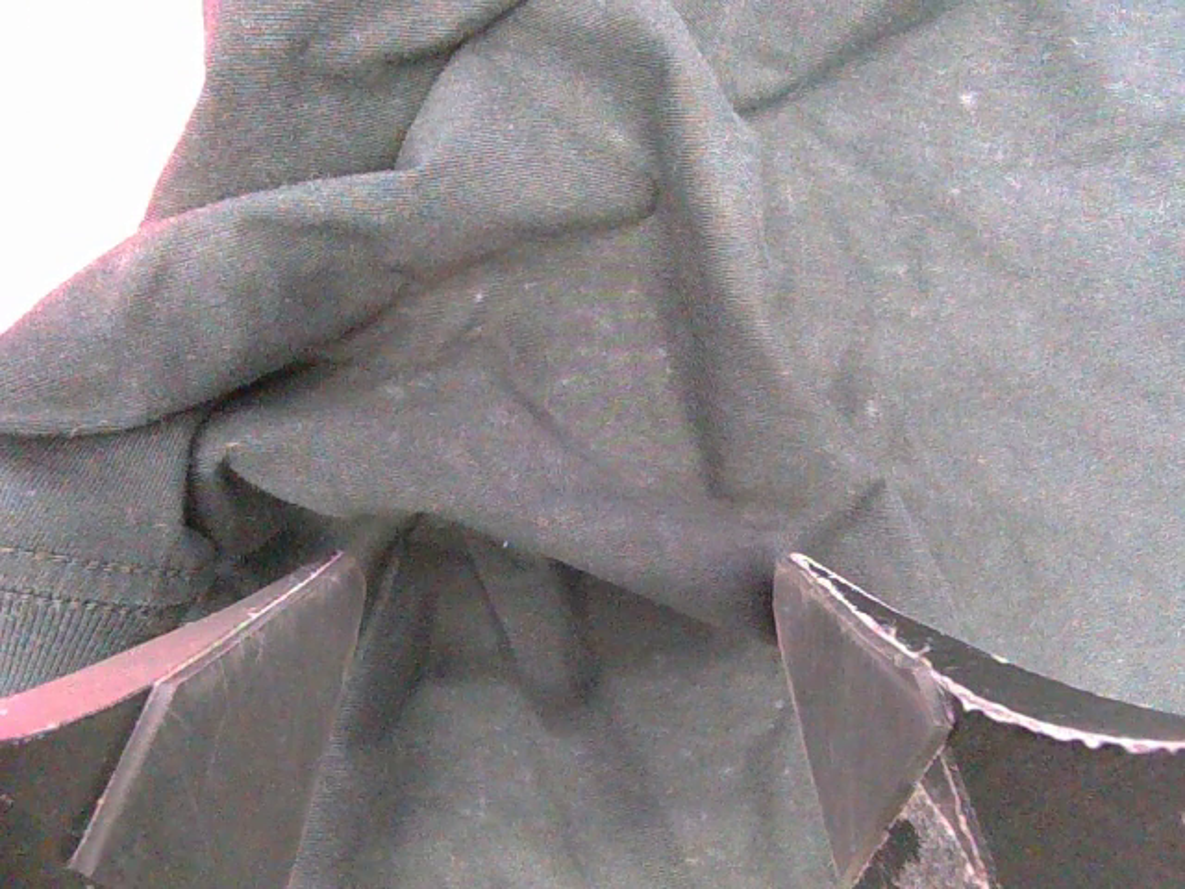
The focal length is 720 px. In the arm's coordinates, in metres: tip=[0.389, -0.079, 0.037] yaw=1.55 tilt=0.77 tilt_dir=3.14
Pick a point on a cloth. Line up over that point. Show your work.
Cloth: at (632, 300)
Where the gripper would land: (565, 567)
Gap right in the picture ≈ 0.014 m
Gap up in the picture ≈ 0.057 m
Picture right, in the arm's axes = (cos(yaw), sin(yaw)) = (cos(1.55), sin(1.55)) = (0.021, 1.000)
Picture up, in the arm's axes = (-sin(yaw), cos(yaw)) = (-1.000, 0.021)
Move = gap right × picture right + gap up × picture up = 0.014 × (0.021, 1.000) + 0.057 × (-1.000, 0.021) = (-0.057, 0.015) m
Target = tip + move = (0.389, -0.079) + (-0.057, 0.015) = (0.332, -0.064) m
Length of the move = √((-0.057)² + 0.015²) = 0.059 m
Already lined up (within 0.02 m)? 0.059 ≥ 0.02, so no
